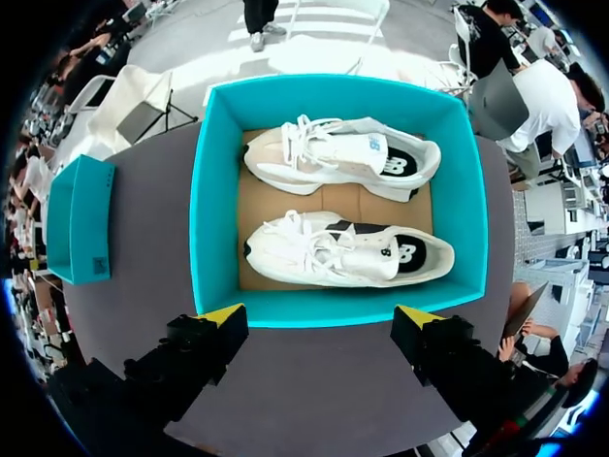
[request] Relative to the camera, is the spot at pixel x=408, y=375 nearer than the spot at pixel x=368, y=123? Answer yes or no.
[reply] no
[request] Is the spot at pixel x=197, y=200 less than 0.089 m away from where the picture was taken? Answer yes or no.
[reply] no
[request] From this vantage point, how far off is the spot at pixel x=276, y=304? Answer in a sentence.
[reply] I'd estimate 0.255 m.
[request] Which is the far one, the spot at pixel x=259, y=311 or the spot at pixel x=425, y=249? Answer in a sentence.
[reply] That would be the spot at pixel x=425, y=249.
